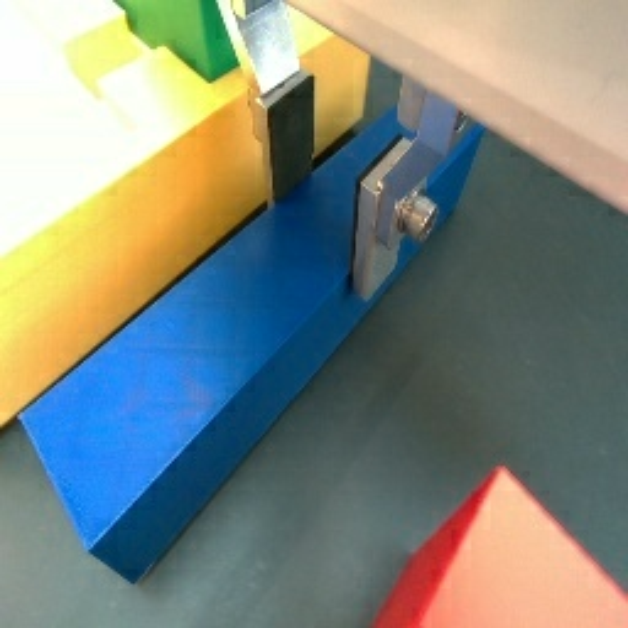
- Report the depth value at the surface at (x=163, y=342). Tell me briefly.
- The depth at the surface at (x=163, y=342) is 12.8 cm.
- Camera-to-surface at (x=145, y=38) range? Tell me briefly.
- The surface at (x=145, y=38) sits 18.4 cm from the camera.
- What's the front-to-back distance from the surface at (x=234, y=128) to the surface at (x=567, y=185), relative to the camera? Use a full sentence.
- The surface at (x=567, y=185) sits deeper in the scene than the surface at (x=234, y=128), by 6.4 cm.
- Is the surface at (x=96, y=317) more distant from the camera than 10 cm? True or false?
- True.
